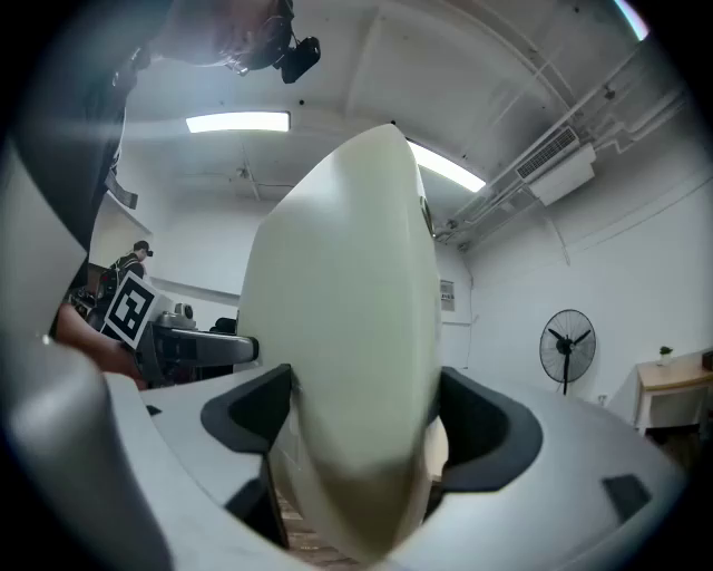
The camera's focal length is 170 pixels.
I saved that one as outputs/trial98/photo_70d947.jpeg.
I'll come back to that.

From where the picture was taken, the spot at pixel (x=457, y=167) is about 4.5 ft away.
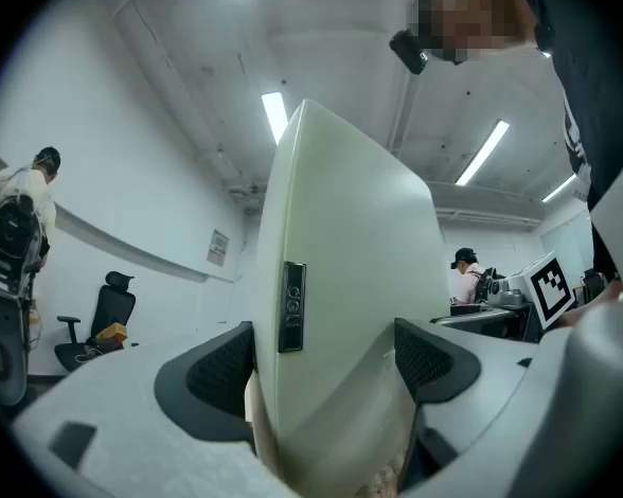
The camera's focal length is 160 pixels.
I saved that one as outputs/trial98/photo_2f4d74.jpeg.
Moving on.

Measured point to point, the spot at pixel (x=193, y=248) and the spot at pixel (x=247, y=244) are 4.3 ft apart.
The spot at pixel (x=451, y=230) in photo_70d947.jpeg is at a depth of 8.8 ft.
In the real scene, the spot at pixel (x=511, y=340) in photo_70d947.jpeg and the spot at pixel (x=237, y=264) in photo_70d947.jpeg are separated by 13.4 ft, point to point.
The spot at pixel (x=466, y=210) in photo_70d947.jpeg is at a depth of 7.6 ft.
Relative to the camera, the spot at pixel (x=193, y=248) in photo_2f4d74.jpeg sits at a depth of 6.7 ft.
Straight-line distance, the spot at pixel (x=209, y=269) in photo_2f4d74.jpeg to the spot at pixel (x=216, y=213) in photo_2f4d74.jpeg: 3.1 ft.
